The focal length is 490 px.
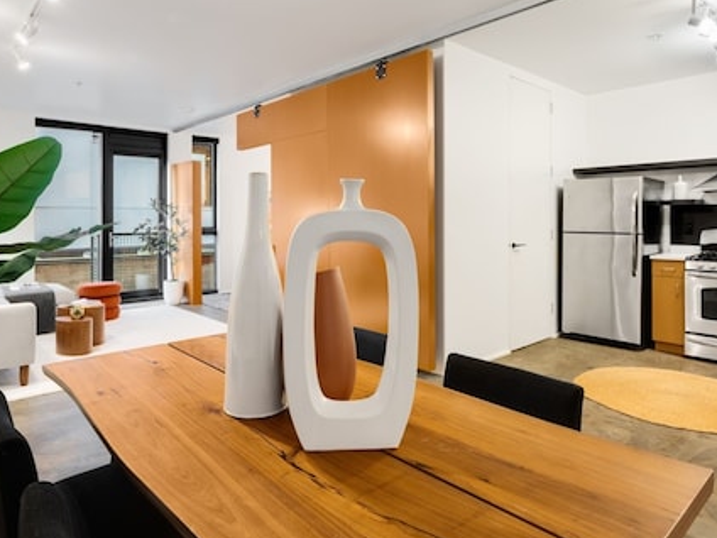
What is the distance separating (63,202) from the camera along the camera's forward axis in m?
6.82

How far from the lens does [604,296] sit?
490 cm

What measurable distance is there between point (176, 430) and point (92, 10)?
11.5 feet

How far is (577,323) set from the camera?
512 cm

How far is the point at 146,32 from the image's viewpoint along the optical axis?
12.3ft

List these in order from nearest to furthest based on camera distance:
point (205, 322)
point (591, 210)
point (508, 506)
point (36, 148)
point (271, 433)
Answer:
point (508, 506), point (271, 433), point (36, 148), point (591, 210), point (205, 322)

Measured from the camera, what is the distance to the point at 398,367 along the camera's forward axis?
3.15 ft

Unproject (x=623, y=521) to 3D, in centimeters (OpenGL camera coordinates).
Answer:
(39, -37, -75)

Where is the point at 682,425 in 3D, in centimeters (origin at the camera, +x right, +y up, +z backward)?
(196, -93, -307)

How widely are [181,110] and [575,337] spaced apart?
18.1ft

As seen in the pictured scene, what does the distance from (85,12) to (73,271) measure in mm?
4664

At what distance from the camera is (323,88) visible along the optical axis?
15.6ft

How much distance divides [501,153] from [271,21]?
2230mm

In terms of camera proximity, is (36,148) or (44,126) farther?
(44,126)

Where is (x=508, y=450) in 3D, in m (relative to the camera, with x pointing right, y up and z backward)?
(0.28, -0.34, -0.97)

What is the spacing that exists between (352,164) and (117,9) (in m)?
2.17

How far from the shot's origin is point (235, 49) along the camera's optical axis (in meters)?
4.15

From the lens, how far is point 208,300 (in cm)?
754

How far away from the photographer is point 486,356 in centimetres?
431

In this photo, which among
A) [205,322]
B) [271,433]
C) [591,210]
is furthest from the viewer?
[205,322]

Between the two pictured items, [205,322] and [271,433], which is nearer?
[271,433]

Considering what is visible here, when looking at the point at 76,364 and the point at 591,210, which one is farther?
the point at 591,210

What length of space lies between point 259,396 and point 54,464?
6.74ft
